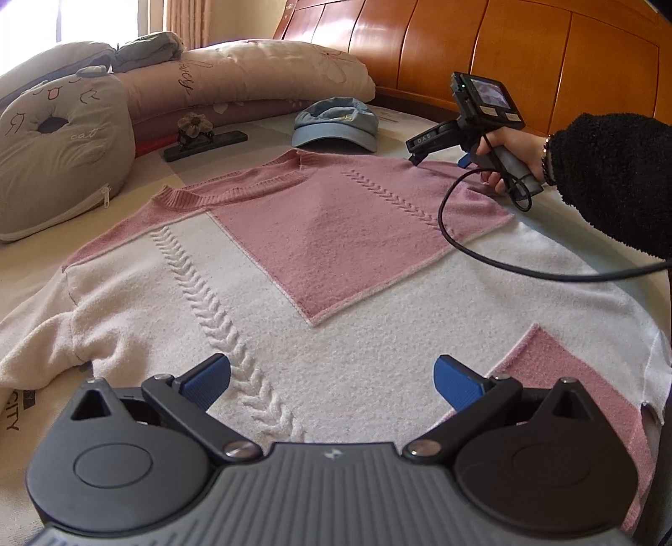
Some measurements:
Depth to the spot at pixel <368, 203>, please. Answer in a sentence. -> From where the picture was taken, the spot at pixel <368, 203> is about 333 mm away.
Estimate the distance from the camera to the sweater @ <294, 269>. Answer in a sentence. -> Along the camera's viewing axis, the sweater @ <294, 269> is 242 mm out.
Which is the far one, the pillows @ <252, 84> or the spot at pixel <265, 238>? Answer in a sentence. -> When the pillows @ <252, 84> and the spot at pixel <265, 238> are compared by camera distance, the farther is the pillows @ <252, 84>.
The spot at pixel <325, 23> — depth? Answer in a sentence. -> Relative to the camera, the spot at pixel <325, 23> sits at a depth of 1003 mm.
